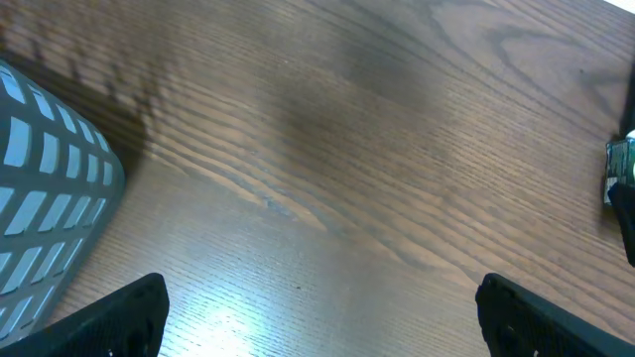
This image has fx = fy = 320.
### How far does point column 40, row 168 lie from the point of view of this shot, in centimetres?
16.2 centimetres.

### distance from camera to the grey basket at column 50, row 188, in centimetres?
17.4 centimetres.

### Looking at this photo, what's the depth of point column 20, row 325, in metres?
0.221 metres.

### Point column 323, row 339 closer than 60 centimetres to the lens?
Yes.

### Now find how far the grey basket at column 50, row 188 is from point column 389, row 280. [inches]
10.1 inches.

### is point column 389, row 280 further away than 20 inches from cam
No.

